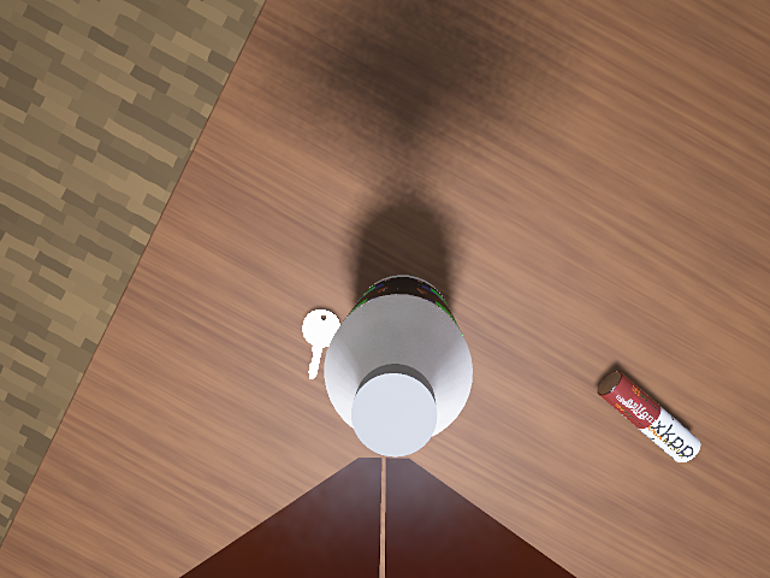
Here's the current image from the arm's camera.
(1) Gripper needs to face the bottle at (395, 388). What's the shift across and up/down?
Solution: 0.4 cm to the right; 0.8 cm up
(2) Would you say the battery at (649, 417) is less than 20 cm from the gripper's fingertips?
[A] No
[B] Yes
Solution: [A]
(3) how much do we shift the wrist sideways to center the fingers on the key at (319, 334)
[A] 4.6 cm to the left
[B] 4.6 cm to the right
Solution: [A]
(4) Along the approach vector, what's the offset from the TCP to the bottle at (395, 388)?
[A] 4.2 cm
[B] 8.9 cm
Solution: [A]
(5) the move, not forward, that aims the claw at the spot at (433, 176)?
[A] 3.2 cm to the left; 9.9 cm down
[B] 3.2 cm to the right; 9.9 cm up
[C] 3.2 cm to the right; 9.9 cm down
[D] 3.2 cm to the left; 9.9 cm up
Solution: [B]
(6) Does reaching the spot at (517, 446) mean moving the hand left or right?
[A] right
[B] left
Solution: [A]
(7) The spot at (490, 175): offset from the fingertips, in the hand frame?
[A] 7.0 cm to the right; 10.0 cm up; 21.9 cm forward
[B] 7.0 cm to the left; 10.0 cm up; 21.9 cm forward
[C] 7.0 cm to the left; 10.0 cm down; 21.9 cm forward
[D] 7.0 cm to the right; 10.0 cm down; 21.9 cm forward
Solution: [A]
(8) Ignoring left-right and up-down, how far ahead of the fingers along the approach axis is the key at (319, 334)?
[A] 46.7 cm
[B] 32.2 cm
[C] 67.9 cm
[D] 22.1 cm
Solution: [D]
